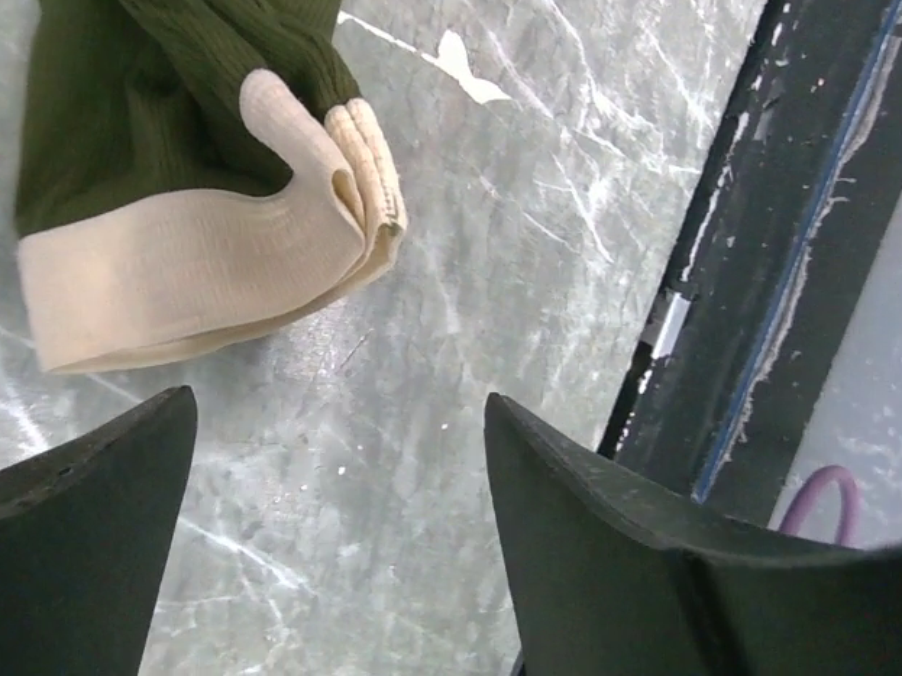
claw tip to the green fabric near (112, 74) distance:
4.3 inches
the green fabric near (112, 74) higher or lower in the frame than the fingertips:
higher
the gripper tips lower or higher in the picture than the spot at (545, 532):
higher
